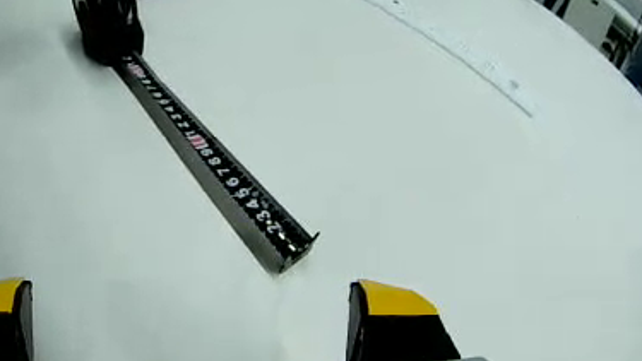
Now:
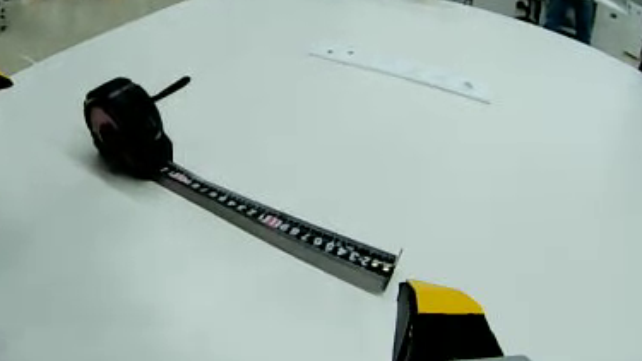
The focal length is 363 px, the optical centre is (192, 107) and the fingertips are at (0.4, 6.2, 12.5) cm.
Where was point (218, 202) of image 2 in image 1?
[158, 104]
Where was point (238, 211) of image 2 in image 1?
[172, 119]
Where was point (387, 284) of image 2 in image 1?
[290, 267]
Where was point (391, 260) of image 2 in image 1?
[304, 241]
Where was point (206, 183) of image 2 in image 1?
[158, 82]
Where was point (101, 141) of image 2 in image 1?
[81, 17]
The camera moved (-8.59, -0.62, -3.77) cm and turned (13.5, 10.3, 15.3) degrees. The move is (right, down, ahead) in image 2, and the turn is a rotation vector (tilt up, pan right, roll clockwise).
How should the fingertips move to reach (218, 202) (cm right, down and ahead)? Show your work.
In image 1: (158, 104)
Lens distortion: small
Corrected for the turn = (158, 104) rotated by (-13.5, -10.3, -15.3) degrees = (101, 211)
Shift in x = 101 - 218 = -117 px
Pixels from centre = 101 - 192 = -91 px
Depth = (focal length × move right - pixels from centre × move ahead) / shift = (363 × (-8.59) - (-91) × (-3.77)) / (-117) = (-3118.17 - 343.07) / (-117) = -3461.24 / (-117) = 29.6 cm
Right of the camera ≈ 2.1 cm
Down from the camera ≈ 8.0 cm
From the fingertips = (right, down, depth) - fingertips = (2.1, 8.0, 29.6) - (0.4, 6.2, 12.5) = (1.7, 1.8, 17.1) cm
Between the fingers? no
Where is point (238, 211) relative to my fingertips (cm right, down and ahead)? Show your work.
In image 1: (172, 119)
Lens distortion: small
Corrected for the turn = (172, 119) rotated by (-13.5, -10.3, -15.3) degrees = (120, 222)
Shift in x = 120 - 238 = -118 px
Pixels from centre = 120 - 192 = -72 px
Depth = (focal length × move right - pixels from centre × move ahead) / shift = (363 × (-8.59) - (-72) × (-3.77)) / (-118) = (-3118.17 - 271.44) / (-118) = -3389.61 / (-118) = 28.7 cm
Right of the camera ≈ 3.8 cm
Down from the camera ≈ 8.5 cm
From the fingertips = (right, down, depth) - fingertips = (3.8, 8.5, 28.7) - (0.4, 6.2, 12.5) = (3.4, 2.3, 16.2) cm
Between the fingers? no
